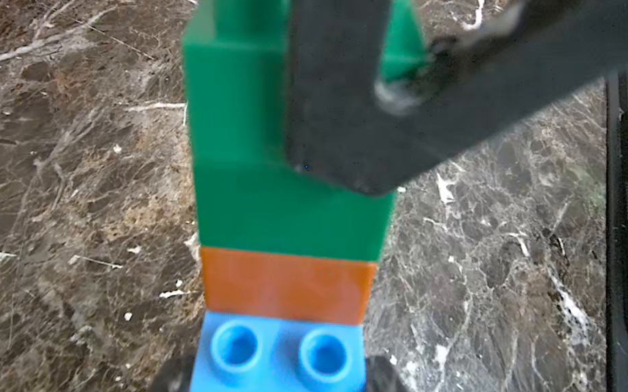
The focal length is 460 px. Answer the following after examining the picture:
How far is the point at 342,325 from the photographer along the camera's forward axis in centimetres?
9.2

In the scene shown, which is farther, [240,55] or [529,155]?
[529,155]

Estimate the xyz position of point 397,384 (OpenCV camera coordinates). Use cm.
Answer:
(1.5, 3.1, 9.2)

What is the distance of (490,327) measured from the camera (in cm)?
26.8

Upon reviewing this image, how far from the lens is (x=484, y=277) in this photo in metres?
0.28

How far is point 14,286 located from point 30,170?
0.186 feet

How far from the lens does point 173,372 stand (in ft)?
0.30

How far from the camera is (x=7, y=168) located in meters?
0.22

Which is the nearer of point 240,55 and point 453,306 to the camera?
point 240,55

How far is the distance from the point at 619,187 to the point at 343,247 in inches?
13.70

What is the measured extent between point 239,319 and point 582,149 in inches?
14.09

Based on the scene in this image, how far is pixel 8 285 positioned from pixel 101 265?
3.9 cm

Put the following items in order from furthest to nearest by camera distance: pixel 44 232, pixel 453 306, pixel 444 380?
pixel 453 306 → pixel 444 380 → pixel 44 232

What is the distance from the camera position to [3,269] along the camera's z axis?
201 millimetres

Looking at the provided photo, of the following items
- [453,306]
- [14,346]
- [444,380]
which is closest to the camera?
[14,346]

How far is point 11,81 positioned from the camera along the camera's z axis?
0.24 metres

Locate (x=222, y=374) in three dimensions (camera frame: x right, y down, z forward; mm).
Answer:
(-16, 28, 84)

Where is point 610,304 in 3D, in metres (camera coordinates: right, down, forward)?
(0.174, 0.057, 0.302)

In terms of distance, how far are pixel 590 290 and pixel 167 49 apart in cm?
30.0

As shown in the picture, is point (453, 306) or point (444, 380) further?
point (453, 306)

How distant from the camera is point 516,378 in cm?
25.8

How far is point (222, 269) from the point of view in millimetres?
83

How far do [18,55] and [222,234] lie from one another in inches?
10.03
